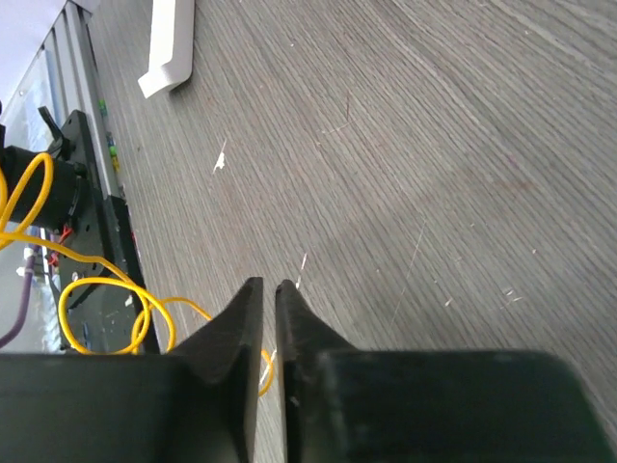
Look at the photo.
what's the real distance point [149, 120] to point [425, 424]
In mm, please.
348
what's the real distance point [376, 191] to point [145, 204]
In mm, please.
194
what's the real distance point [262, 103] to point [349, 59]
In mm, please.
61
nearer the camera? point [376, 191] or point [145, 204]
point [376, 191]
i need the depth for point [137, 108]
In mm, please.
349
